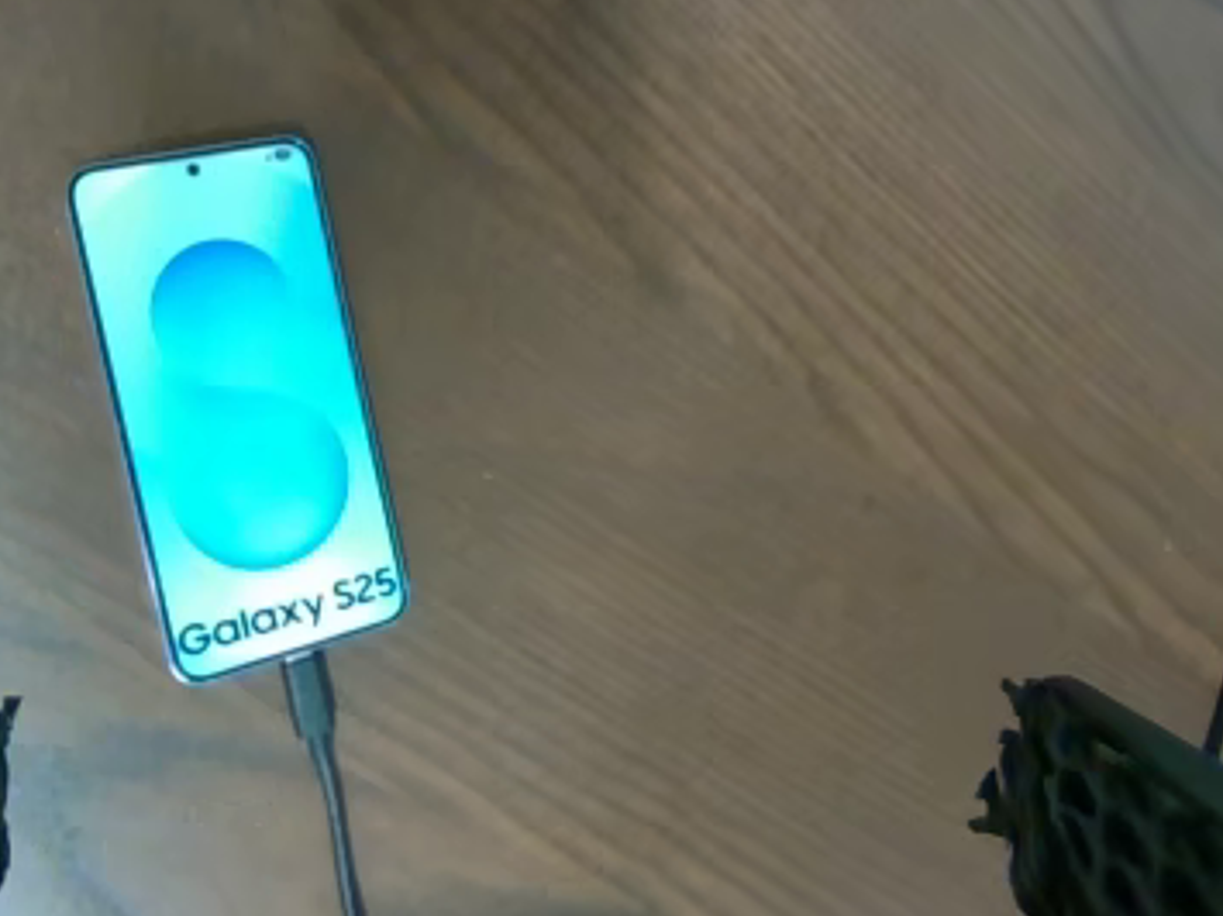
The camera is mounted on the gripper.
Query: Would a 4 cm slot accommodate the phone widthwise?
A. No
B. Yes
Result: A
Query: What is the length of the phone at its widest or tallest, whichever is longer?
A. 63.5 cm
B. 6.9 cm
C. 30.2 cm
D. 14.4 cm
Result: D
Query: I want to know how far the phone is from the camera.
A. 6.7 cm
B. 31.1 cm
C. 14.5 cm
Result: B
